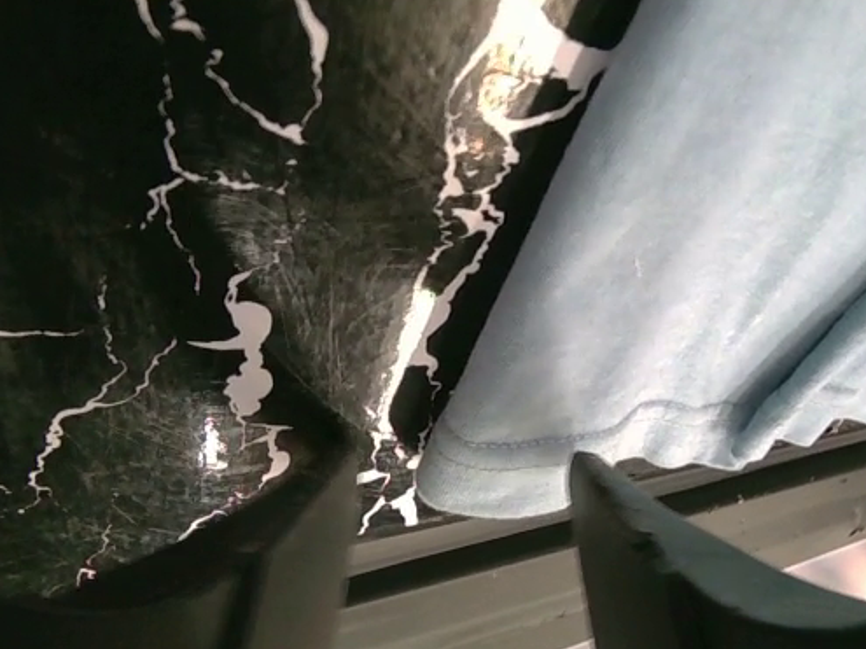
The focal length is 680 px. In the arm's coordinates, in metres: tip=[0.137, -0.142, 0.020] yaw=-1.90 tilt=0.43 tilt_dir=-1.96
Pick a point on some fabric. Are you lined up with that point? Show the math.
Fabric: at (777, 245)
Spot straight below the gripper: (460, 460)
Gap right in the image ≈ 0.079 m
Gap up in the image ≈ 0.030 m
Image right, in the arm's axes = (cos(yaw), sin(yaw)) = (cos(-1.90), sin(-1.90)) = (-0.323, -0.946)
Image up, in the arm's axes = (-sin(yaw), cos(yaw)) = (0.946, -0.323)
Move = gap right * image right + gap up * image up = 0.079 * (-0.323, -0.946) + 0.030 * (0.946, -0.323) = (0.003, -0.084) m
New position = tip + move = (0.137, -0.142) + (0.003, -0.084) = (0.140, -0.226) m
Distance to move = sqrt(0.003^2 + (-0.084)^2) = 0.084 m
Lined up (within 0.02 m)? 0.084 >= 0.02, so no
